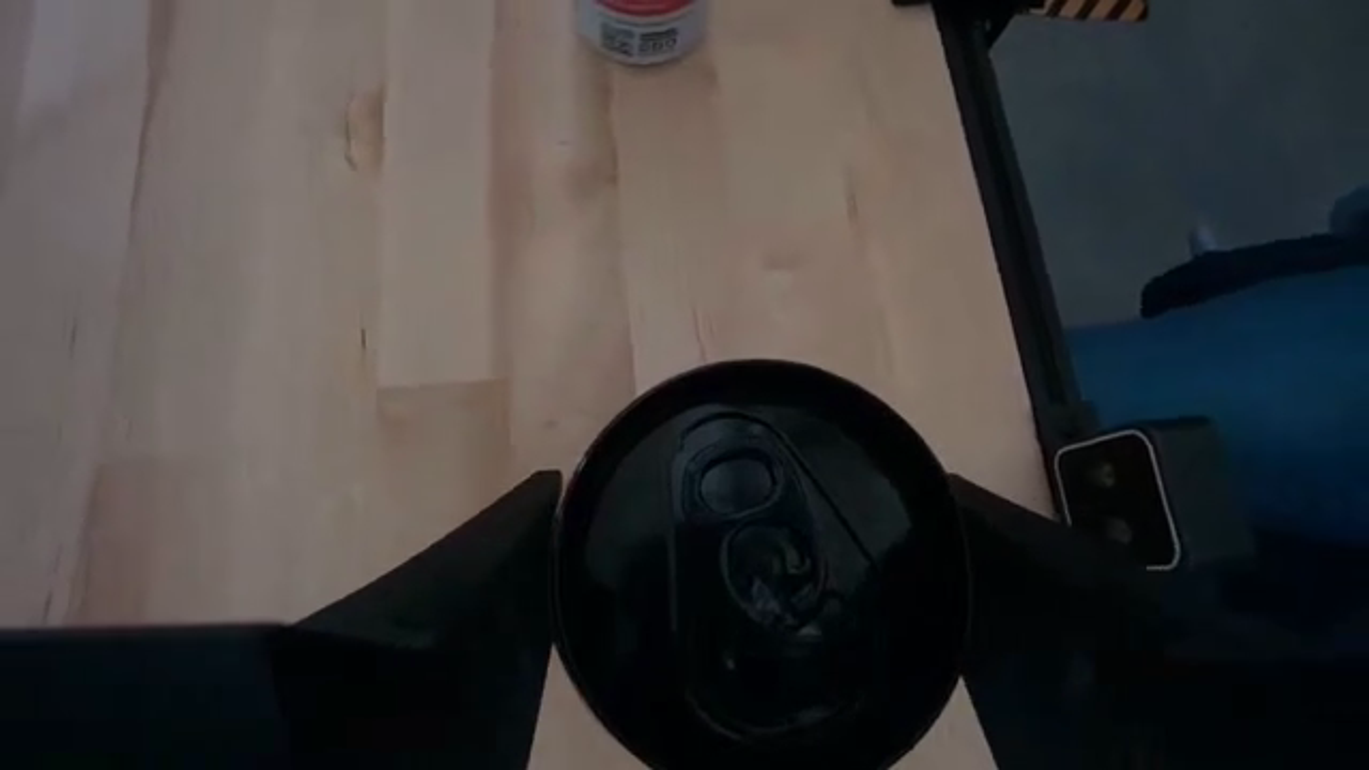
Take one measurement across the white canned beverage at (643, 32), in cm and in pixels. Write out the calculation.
Physical size ≈ 5.0 cm
Opposite edges: (580, 32), (702, 32)
Size in the image = 702 - 580 = 122 px
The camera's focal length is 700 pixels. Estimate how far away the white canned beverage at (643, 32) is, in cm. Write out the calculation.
Distance from the camera = focal length · physical size / size in the image = 700 · 5.0 / 122 = 28.7 cm
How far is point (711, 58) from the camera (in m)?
0.296
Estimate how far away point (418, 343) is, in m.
0.253
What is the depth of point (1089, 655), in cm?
6.7
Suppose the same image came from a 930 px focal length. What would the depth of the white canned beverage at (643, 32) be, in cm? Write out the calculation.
Distance from the camera = focal length · physical size / size in the image = 930 · 5.0 / 122 = 38.1 cm
